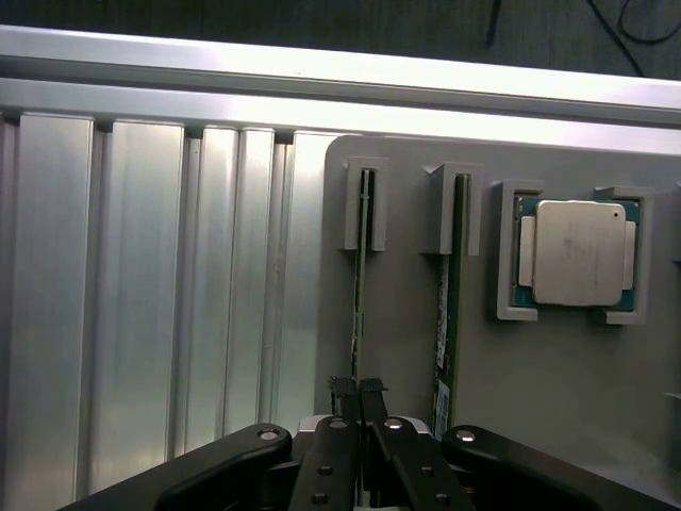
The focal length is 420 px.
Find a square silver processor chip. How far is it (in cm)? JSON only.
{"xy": [580, 234], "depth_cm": 17.0}
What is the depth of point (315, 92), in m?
0.190
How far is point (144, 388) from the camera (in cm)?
18.5
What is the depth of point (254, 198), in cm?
18.6
